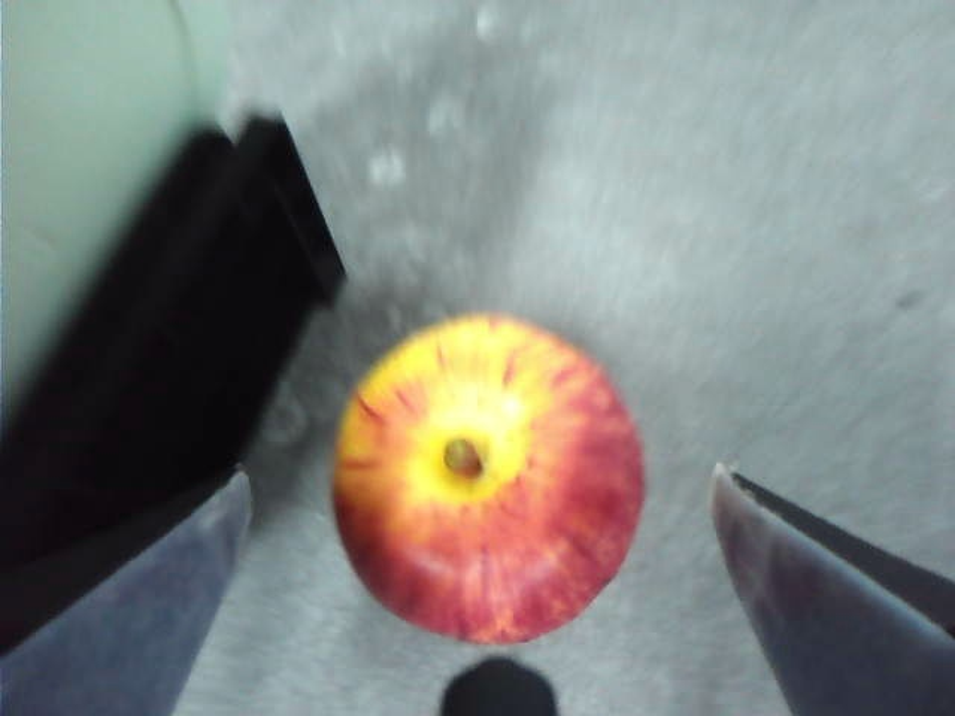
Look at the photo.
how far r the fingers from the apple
0.3 cm.
